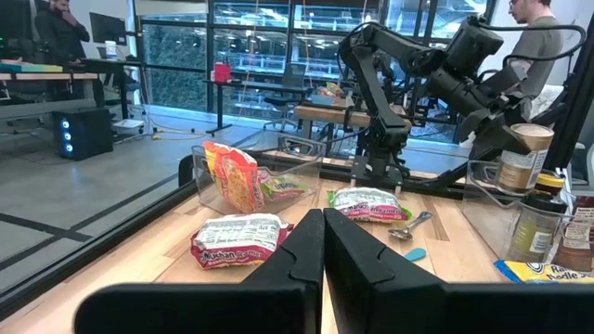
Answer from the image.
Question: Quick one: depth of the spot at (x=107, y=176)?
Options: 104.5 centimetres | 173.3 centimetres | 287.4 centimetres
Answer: 287.4 centimetres

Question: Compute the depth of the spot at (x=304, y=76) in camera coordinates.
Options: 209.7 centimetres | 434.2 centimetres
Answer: 434.2 centimetres

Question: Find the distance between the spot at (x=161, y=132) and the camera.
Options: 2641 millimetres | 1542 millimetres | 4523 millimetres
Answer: 4523 millimetres

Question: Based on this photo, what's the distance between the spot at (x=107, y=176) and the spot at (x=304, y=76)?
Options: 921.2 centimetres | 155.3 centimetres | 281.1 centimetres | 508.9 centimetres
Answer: 281.1 centimetres

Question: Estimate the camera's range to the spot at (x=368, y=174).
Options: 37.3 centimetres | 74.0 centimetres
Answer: 74.0 centimetres

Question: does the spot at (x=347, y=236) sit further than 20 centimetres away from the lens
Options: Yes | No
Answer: No

